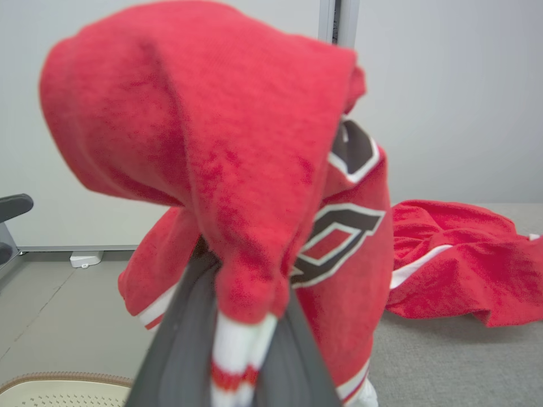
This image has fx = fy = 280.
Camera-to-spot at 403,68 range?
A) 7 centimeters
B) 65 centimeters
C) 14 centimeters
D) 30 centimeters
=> B)
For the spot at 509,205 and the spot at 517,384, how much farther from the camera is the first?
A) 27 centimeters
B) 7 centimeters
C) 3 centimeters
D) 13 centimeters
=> A)
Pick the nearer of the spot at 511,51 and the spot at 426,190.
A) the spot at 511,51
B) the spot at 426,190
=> A)
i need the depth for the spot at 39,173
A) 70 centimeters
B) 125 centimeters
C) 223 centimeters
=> A)
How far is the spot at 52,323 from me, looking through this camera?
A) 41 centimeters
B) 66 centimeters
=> B)
